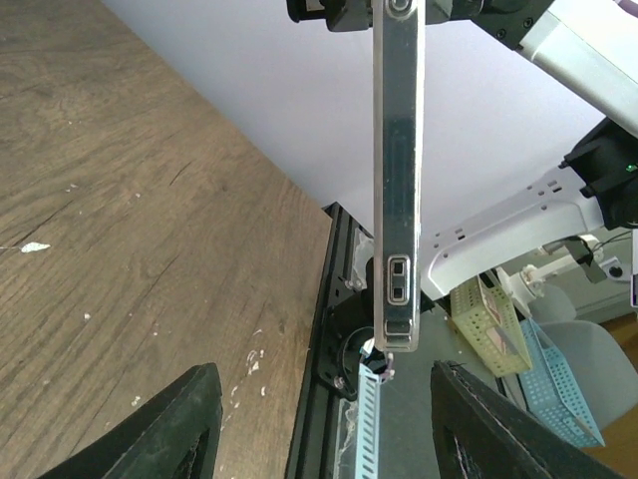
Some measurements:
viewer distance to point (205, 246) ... 17.9in
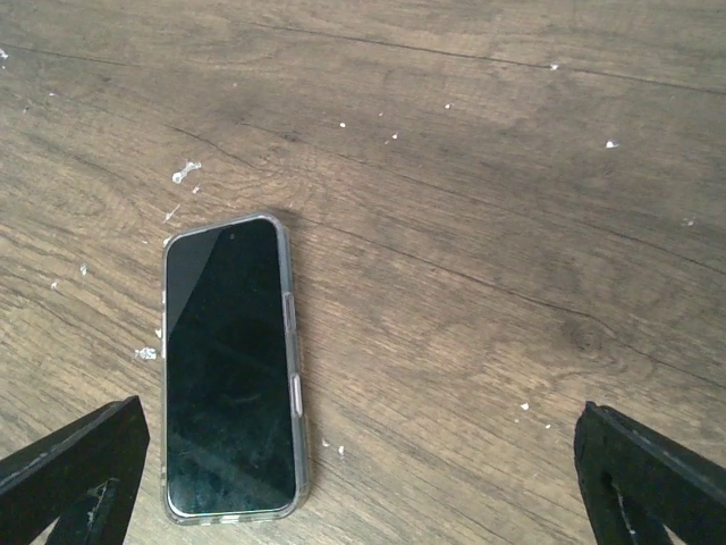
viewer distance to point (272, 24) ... 11.6in
